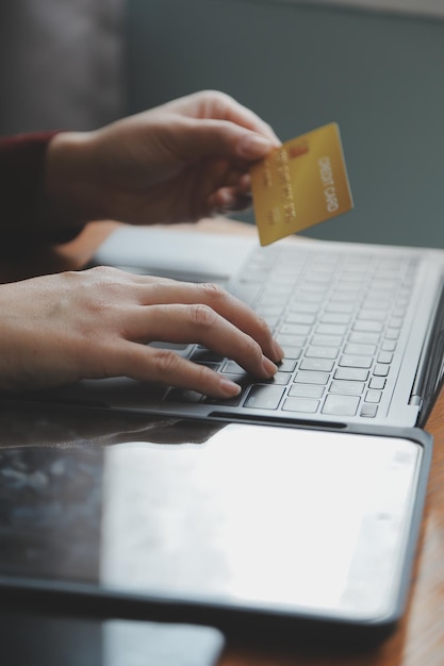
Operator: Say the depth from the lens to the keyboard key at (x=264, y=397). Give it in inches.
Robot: Depth: 26.2in.
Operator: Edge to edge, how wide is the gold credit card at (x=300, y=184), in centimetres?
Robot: roughly 7.4cm
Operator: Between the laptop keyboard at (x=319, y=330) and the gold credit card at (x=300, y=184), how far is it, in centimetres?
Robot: 9.7cm
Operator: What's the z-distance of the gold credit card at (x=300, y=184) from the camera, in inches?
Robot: I'd estimate 31.2in.
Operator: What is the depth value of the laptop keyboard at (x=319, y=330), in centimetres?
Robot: Its depth is about 74.1cm.
